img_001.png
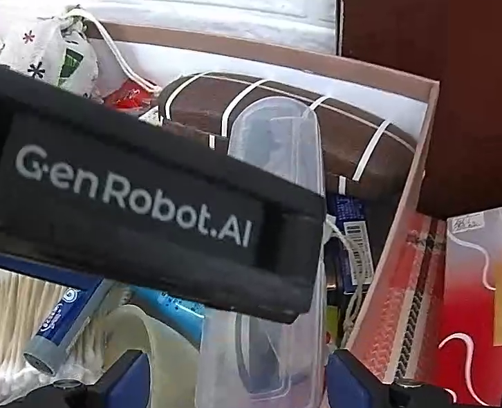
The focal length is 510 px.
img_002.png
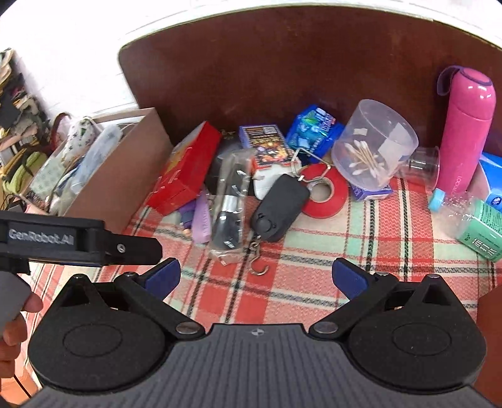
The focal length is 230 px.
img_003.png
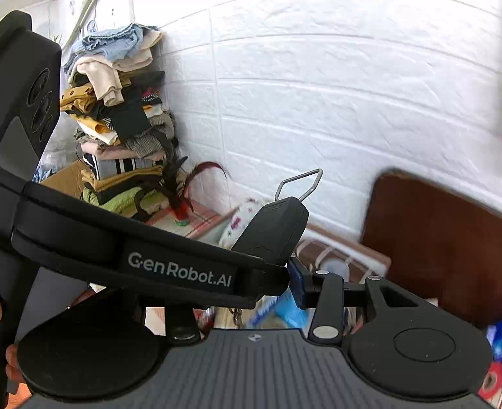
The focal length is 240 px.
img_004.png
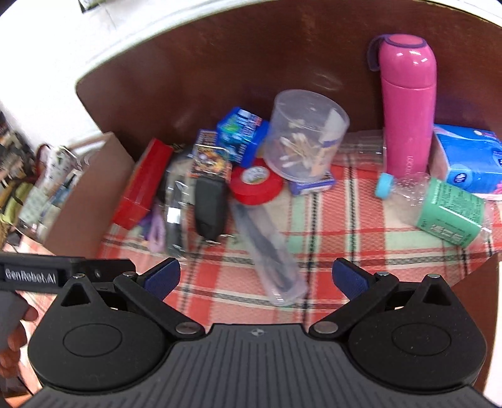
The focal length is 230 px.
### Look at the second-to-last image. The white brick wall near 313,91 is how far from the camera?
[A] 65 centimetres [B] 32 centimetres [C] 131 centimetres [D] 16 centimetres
[B] 32 centimetres

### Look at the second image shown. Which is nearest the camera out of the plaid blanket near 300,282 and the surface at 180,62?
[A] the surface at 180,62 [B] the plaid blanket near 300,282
[B] the plaid blanket near 300,282

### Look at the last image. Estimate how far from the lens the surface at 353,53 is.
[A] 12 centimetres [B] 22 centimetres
[B] 22 centimetres

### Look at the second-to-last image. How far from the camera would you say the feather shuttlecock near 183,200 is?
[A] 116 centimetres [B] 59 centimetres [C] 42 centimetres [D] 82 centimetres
[B] 59 centimetres

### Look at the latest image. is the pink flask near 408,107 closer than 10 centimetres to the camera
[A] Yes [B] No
[B] No

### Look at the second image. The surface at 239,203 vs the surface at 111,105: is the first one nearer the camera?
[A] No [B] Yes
[B] Yes

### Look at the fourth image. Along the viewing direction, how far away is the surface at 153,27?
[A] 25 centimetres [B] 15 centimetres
[A] 25 centimetres

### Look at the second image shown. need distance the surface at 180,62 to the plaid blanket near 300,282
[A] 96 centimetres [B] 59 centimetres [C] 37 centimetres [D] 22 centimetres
[C] 37 centimetres

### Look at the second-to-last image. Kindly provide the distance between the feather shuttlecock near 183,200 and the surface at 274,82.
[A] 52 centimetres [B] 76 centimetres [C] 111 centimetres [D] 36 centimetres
[D] 36 centimetres

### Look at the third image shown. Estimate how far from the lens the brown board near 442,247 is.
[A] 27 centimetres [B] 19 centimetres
[A] 27 centimetres

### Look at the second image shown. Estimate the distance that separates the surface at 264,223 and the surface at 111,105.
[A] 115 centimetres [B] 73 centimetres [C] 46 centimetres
[C] 46 centimetres

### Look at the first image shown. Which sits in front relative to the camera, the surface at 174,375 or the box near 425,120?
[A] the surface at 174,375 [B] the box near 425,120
[A] the surface at 174,375

